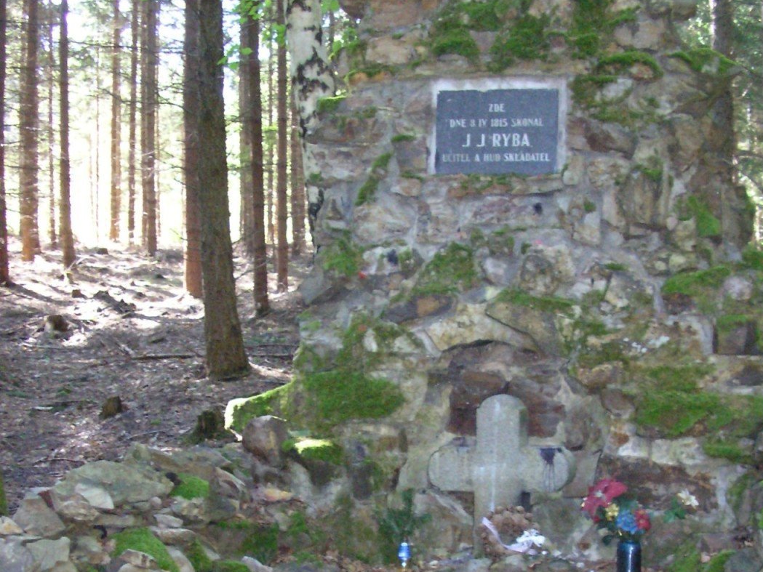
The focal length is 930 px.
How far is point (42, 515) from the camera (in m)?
4.535
